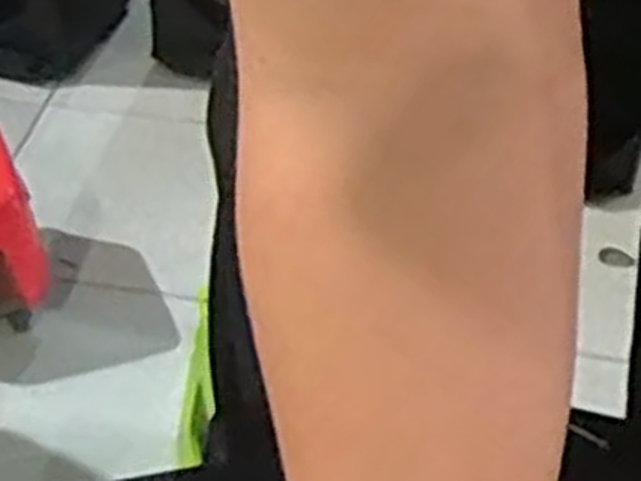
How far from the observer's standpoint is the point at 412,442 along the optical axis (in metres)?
0.27

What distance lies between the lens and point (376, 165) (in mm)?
259

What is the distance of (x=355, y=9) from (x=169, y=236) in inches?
50.67

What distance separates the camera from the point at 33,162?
1.66m

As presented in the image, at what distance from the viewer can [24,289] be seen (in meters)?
1.39

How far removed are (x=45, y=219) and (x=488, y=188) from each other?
1353 mm

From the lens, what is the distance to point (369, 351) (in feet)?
0.87

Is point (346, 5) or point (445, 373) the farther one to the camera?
point (445, 373)

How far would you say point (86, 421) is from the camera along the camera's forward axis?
1.29 meters

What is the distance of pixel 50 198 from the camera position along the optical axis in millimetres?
1586

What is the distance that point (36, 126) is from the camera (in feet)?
5.68

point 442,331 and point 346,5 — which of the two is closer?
point 346,5

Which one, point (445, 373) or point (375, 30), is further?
point (445, 373)

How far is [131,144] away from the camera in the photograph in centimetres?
168.0

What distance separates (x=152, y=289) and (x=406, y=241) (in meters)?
1.22

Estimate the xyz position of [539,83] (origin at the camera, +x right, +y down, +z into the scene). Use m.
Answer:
(0.052, -0.037, 0.274)

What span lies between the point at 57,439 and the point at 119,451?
74 mm

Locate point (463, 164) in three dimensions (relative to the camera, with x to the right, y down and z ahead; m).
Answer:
(0.033, -0.017, 0.264)

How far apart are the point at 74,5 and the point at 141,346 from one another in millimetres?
797

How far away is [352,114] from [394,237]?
0.098ft

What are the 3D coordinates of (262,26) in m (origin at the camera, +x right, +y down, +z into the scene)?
(-0.013, -0.049, 0.257)
